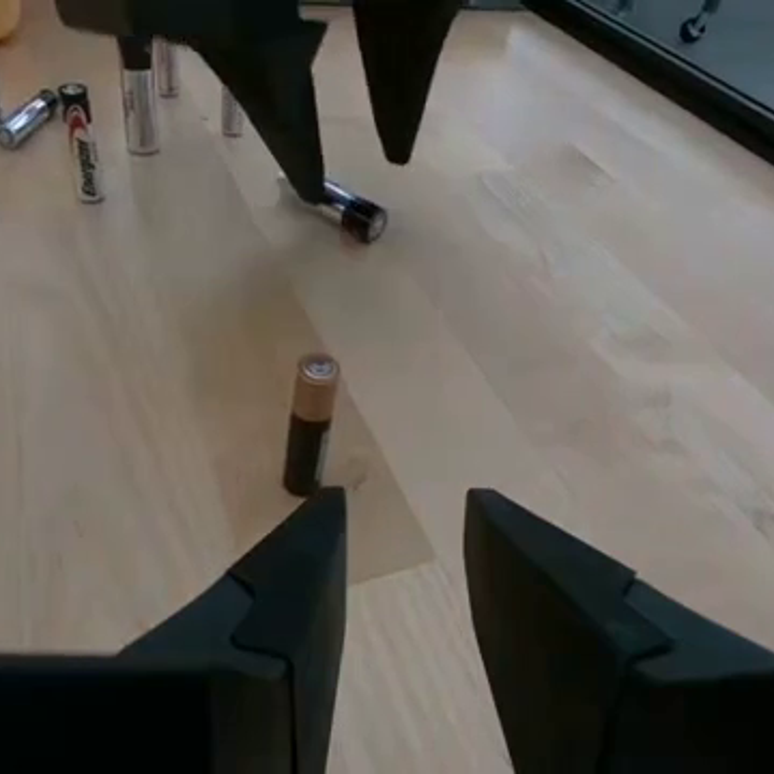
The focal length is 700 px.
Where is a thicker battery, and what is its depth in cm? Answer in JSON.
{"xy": [74, 99], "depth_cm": 24.7}
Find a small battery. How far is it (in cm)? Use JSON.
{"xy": [31, 117], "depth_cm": 30.3}
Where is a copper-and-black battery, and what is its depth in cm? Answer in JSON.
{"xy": [319, 368], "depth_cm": 15.9}
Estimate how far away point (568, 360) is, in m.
0.241
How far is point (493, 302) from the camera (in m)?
0.260
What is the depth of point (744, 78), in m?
3.161
